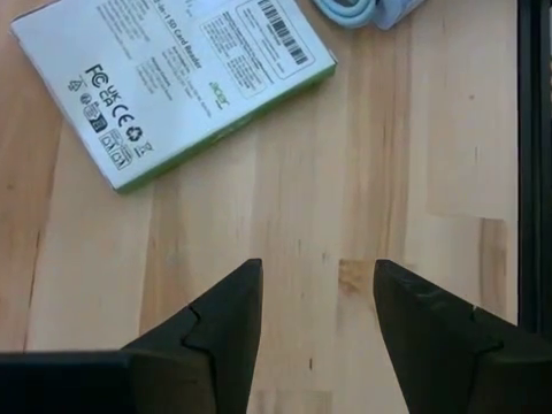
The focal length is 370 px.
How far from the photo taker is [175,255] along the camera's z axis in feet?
0.59

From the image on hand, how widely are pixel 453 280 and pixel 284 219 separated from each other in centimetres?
9.4

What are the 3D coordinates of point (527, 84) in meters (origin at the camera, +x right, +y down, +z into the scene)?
(0.140, -0.068, 0.203)

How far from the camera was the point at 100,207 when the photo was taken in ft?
0.58

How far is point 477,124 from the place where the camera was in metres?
0.20

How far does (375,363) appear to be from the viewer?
7.43 inches

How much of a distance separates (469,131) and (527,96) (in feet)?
0.13

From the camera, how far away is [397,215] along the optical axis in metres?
0.19

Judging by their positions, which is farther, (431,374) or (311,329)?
(311,329)

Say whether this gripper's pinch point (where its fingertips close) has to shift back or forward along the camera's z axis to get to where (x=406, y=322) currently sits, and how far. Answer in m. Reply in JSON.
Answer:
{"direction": "back", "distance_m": 0.027}

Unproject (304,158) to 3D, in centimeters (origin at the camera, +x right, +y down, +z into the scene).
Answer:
(1.5, -2.5, 19.2)

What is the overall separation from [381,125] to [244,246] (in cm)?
9.5

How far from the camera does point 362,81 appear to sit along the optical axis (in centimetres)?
19.6

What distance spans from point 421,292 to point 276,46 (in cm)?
14.8

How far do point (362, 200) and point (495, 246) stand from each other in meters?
0.08

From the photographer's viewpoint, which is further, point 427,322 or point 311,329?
point 311,329

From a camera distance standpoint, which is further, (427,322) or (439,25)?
(439,25)

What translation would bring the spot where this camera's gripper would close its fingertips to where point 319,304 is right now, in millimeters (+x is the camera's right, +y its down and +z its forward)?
(9, 30, 80)

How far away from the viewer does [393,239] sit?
0.19 metres

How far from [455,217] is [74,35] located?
0.688ft

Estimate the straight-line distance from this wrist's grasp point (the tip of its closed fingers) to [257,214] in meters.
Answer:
0.08

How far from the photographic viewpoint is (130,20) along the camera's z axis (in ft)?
0.60

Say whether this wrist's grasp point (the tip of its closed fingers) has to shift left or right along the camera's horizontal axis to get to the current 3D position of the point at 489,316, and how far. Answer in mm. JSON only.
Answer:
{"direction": "right", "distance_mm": 27}

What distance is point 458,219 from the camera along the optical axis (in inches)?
7.65

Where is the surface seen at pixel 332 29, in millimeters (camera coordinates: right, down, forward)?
(30, -95, 198)
